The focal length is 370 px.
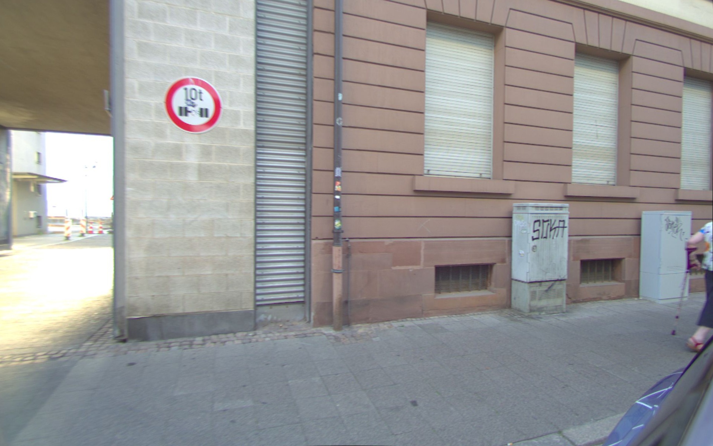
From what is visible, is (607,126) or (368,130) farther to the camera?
(607,126)

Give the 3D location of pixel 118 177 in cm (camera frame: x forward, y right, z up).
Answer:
(385, -244, 41)

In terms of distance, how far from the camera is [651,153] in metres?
6.41

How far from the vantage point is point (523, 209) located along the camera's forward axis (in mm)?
5242

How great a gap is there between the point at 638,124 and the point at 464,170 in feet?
11.4

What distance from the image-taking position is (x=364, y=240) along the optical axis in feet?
15.2

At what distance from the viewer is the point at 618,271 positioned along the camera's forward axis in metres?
6.38

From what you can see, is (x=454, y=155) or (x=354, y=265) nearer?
(x=354, y=265)

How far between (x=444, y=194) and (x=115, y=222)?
3950 mm

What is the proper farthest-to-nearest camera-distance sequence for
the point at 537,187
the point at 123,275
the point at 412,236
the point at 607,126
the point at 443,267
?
the point at 607,126
the point at 537,187
the point at 443,267
the point at 412,236
the point at 123,275

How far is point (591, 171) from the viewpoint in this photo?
248 inches

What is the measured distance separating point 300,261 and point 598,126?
552 centimetres

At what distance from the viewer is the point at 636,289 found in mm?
6315

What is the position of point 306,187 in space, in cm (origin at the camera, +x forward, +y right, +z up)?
(468, -58, 39)

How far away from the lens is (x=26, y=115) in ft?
38.1

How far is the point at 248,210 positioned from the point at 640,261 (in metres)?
6.53

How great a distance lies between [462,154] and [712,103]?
6.01m

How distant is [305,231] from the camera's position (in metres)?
4.69

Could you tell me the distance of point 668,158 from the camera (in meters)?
6.56

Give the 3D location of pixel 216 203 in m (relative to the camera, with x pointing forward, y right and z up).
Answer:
(4.14, -1.52, 0.17)

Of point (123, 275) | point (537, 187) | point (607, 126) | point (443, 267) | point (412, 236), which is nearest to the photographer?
point (123, 275)

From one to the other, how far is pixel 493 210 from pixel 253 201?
337cm

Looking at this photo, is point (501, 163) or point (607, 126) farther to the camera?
point (607, 126)
